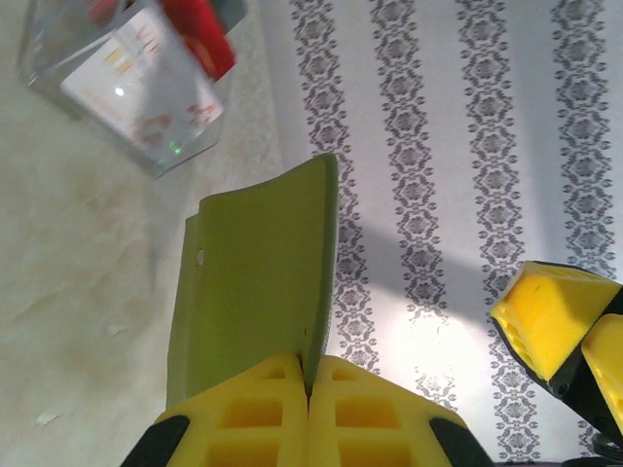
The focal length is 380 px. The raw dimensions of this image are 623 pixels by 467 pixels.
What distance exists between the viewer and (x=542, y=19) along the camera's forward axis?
58.5cm

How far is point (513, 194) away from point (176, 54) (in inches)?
23.43

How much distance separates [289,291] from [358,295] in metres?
0.625

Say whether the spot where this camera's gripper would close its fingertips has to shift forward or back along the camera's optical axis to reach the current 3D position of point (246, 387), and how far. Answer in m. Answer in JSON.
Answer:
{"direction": "back", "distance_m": 0.019}

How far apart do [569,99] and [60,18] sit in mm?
684

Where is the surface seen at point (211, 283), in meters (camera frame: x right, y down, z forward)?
(-0.035, 0.018, 0.144)

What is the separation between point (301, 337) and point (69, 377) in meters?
0.144

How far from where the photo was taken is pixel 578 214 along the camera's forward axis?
2.021ft

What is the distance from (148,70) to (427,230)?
55.7 centimetres

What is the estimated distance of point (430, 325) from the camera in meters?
0.687

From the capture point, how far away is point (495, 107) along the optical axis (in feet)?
2.023

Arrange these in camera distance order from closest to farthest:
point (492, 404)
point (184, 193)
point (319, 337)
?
1. point (319, 337)
2. point (184, 193)
3. point (492, 404)

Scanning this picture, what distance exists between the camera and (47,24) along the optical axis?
174mm

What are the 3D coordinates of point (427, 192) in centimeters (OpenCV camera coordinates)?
(21.1, -7.6, 65.6)

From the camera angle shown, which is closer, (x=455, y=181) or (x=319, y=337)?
(x=319, y=337)

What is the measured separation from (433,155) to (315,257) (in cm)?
62.0

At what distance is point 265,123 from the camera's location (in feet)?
1.791

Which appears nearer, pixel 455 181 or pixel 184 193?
pixel 184 193

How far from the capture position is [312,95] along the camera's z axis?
0.669 metres

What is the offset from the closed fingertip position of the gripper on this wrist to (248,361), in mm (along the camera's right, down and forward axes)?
(-18, 3, 21)

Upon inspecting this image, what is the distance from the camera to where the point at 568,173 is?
61.0cm

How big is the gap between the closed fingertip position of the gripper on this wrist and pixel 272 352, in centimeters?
1.2

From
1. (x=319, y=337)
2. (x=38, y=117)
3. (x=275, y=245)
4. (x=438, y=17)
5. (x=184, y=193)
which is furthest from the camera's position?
(x=438, y=17)

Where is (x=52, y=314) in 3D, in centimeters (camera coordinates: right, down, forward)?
(-11.2, 3.5, 16.8)

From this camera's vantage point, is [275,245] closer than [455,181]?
Yes

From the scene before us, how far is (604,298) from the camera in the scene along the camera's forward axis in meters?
0.180

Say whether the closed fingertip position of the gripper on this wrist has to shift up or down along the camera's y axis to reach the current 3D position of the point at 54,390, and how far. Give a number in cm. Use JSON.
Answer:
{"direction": "down", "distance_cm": 3.2}
